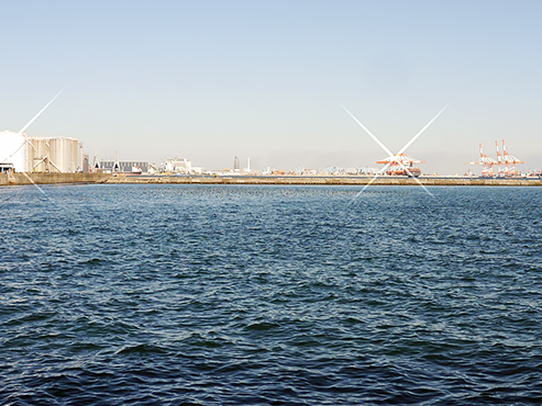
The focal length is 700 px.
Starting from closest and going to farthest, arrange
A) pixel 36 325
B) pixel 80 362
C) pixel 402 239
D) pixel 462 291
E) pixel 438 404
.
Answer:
1. pixel 438 404
2. pixel 80 362
3. pixel 36 325
4. pixel 462 291
5. pixel 402 239

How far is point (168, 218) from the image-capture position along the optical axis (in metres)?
76.9

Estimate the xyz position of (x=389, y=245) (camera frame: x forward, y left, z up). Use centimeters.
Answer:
(4779, -826, -296)

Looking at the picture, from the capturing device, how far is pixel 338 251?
4333 centimetres

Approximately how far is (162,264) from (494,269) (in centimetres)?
1712

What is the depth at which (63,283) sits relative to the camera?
30846 mm

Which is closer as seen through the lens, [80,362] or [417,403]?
[417,403]

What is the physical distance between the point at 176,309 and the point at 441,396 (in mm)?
12256

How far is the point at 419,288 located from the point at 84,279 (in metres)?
14.8

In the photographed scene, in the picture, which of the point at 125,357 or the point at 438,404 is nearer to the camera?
the point at 438,404

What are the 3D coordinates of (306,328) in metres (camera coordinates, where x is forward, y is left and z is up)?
(21.69, -1.12, -3.91)

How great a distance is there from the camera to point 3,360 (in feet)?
60.1

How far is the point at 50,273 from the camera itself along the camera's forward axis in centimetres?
3381

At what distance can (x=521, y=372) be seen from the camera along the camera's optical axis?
16.3 metres

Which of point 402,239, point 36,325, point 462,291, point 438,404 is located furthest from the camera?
point 402,239

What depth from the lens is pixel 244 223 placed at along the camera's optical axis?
69.7 metres

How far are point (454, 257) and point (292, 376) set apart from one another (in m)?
25.6

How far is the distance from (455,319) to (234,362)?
8397 mm

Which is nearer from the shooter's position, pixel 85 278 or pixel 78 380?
pixel 78 380

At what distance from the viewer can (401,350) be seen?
1876 cm

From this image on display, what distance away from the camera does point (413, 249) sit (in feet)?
147

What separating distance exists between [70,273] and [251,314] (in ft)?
42.8

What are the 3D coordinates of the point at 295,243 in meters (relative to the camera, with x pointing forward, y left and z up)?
(48.81, -1.76, -2.82)
